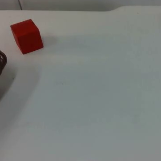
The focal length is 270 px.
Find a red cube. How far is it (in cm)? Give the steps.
Pixel: (26, 36)
Opposite edges: (22, 21), (32, 51)
Span in the image = √((32 − 22)² + (51 − 21)²) = 32 px
Actual span ≈ 6.7 cm
Distance from the camera = focal length × actual span ÷ span in the image = 270 × 6.7 ÷ 32 = 56.5 cm
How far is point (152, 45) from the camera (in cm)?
61.8
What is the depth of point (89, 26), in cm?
67.3
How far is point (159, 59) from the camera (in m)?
0.58
